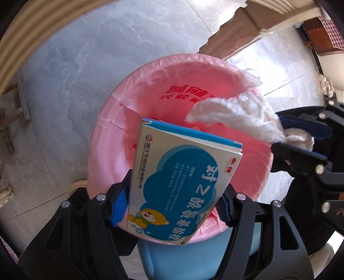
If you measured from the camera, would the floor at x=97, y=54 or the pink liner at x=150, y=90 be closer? the pink liner
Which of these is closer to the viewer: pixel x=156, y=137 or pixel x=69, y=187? pixel x=156, y=137
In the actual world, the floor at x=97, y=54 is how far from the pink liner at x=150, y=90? around 35.2 cm
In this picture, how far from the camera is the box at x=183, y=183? around 7.5 cm
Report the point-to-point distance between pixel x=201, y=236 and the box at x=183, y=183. around 15.5 cm
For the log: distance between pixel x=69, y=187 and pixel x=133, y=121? around 39.9 cm
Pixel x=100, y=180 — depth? around 11.6 cm
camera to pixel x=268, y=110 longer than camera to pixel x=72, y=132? no
